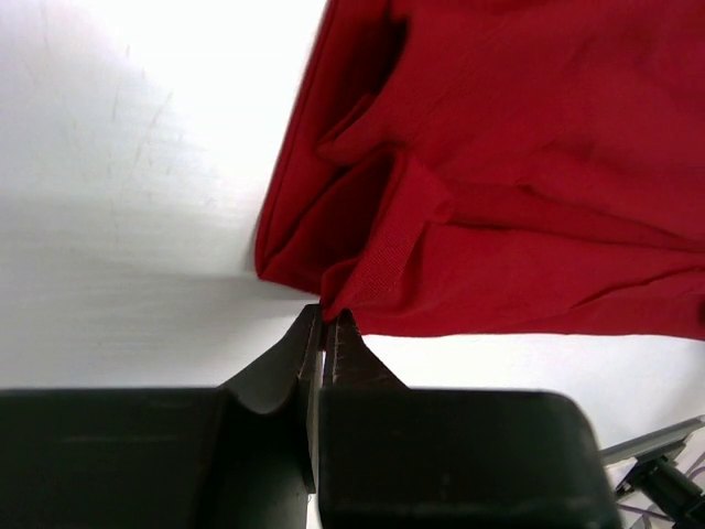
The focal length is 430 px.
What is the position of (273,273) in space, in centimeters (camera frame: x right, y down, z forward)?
(-2.7, 0.2, 16.3)

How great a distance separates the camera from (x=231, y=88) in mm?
127

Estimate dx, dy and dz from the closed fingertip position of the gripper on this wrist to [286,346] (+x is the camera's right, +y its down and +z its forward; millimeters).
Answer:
(-8, 2, -45)

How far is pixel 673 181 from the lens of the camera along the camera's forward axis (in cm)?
25.4

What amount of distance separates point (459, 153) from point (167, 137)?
0.344 ft

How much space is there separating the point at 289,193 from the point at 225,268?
36 mm

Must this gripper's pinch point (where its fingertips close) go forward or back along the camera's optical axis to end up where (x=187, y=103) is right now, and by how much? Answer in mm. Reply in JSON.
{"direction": "back", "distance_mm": 26}

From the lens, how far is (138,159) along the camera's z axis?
12.5 centimetres

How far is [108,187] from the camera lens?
0.125 metres

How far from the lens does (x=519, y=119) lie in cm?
17.0

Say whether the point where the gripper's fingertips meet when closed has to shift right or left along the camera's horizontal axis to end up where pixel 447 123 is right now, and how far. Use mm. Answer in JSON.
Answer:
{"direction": "right", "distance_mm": 43}

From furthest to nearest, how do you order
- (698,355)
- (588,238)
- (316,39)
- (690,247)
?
1. (698,355)
2. (690,247)
3. (588,238)
4. (316,39)

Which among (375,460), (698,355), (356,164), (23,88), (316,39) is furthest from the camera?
(698,355)

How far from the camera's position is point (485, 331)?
24.9 centimetres

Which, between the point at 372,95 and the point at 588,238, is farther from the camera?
the point at 588,238

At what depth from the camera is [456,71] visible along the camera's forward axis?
14.5cm

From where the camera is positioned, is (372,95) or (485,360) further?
(485,360)

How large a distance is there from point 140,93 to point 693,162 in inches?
11.76

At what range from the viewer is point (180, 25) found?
11.3 centimetres

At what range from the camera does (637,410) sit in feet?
1.615

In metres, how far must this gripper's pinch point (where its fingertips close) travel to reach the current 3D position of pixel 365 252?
0.026

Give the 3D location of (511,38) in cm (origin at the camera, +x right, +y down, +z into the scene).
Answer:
(5.8, -8.0, 14.9)

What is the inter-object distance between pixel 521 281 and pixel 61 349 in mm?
205

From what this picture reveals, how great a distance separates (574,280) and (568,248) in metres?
0.026

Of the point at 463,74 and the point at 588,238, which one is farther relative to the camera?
the point at 588,238

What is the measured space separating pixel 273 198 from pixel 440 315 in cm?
11.0

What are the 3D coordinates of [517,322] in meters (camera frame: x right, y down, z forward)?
(0.102, 0.032, 0.254)
